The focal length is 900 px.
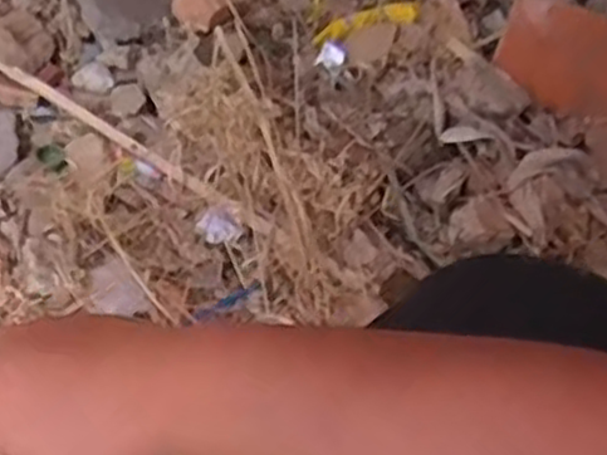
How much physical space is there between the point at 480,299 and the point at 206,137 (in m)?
0.47

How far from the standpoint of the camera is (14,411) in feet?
1.22

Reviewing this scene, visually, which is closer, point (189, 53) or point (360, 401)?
point (360, 401)

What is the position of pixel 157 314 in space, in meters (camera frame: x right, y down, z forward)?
(-0.136, 0.081, 0.830)

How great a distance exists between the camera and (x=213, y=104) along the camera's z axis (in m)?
0.90

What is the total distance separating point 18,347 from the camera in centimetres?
38.4

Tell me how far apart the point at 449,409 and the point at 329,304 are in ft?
1.69

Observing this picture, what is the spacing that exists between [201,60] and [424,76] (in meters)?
0.24

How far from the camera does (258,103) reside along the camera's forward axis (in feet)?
2.98

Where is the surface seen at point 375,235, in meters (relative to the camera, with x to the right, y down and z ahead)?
(0.069, 0.008, 0.872)

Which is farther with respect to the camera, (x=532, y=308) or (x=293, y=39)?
(x=293, y=39)

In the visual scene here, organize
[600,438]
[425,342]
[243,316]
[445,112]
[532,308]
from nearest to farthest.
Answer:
[600,438]
[425,342]
[532,308]
[243,316]
[445,112]

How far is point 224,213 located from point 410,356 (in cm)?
55.6

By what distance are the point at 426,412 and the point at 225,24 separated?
29.44 inches

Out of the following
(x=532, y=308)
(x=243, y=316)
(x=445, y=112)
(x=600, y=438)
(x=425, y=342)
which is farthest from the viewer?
(x=445, y=112)

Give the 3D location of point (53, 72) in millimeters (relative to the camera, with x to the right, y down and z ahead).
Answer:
(-275, -170, 995)

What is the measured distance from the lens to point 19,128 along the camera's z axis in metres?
0.96

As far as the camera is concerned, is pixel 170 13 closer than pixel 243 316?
No

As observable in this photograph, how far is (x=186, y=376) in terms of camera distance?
355 mm

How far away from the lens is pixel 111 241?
0.84 m

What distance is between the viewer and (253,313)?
85.8 centimetres

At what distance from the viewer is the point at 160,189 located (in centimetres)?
91.0

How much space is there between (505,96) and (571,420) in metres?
0.70
